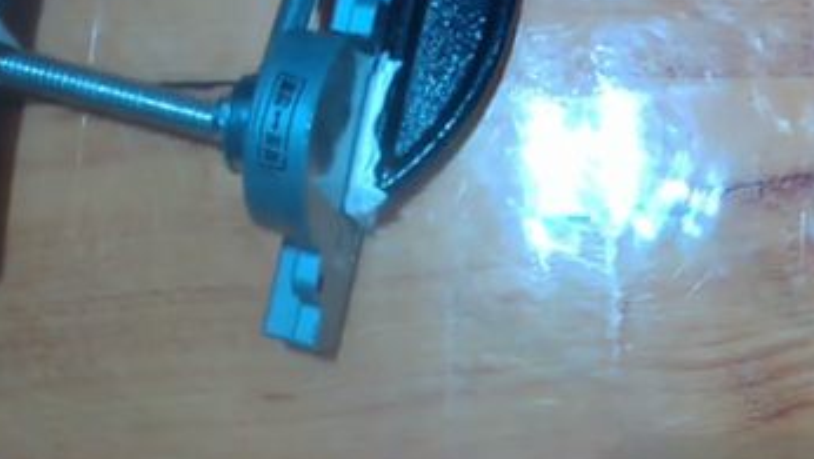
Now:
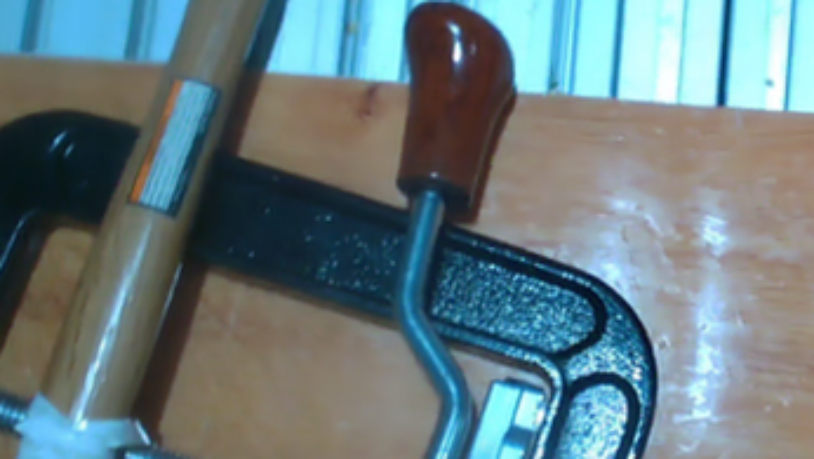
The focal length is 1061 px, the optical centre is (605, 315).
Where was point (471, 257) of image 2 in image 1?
out of view
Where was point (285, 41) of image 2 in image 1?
out of view
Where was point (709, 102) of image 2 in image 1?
out of view
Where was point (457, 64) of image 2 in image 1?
out of view
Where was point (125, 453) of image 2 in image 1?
out of view
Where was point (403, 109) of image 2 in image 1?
out of view
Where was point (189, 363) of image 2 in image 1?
out of view
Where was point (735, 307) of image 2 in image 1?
out of view
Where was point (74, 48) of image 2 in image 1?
out of view
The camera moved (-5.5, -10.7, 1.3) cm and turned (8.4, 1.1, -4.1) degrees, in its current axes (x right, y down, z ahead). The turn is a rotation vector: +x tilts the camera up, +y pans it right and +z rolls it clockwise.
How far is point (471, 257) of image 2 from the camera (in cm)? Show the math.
Same point in image 1: out of view, so can't triangulate
Depth by eye ~ 42.7 cm
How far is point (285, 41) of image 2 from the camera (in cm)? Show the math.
Same point in image 1: out of view, so can't triangulate
Depth by eye ~ 45.5 cm
